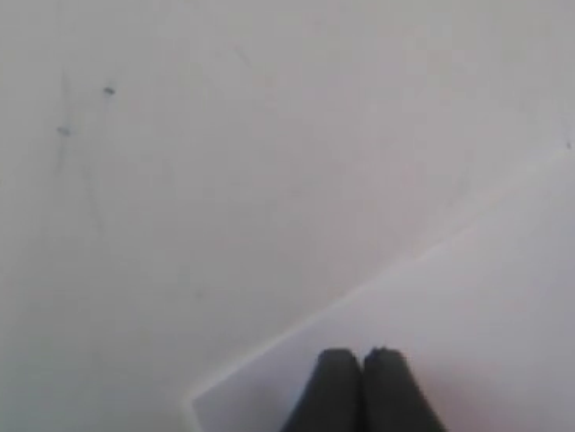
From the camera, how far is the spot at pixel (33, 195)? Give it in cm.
The estimated depth of the spot at pixel (33, 195) from the camera is 9.3 cm.
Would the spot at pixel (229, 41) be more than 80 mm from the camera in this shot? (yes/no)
Yes
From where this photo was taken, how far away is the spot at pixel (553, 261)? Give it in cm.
The spot at pixel (553, 261) lies at roughly 14.4 cm from the camera.
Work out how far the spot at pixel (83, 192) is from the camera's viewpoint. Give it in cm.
Looking through the camera, the spot at pixel (83, 192) is about 9.6 cm away.
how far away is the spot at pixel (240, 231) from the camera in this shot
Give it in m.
Along the camera's viewing axis, the spot at pixel (240, 231) is 0.107 m out.
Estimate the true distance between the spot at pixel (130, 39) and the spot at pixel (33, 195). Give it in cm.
The distance of the spot at pixel (130, 39) from the spot at pixel (33, 195) is about 2.4 cm.
